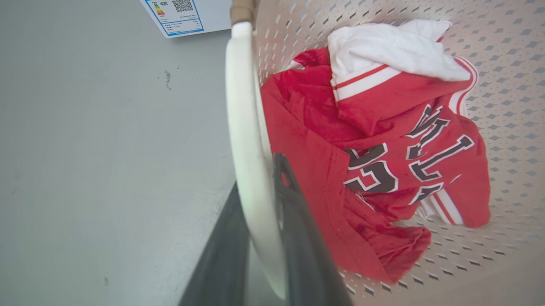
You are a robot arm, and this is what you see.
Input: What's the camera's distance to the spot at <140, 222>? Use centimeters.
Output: 22.2 centimeters.
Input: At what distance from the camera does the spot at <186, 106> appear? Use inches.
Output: It's roughly 9.4 inches from the lens.
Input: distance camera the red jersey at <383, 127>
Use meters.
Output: Estimated at 0.195 meters.
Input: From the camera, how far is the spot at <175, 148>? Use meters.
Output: Looks like 0.234 meters.
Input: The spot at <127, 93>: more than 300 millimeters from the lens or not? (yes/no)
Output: No
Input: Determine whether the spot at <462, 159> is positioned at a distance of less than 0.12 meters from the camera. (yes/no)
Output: No
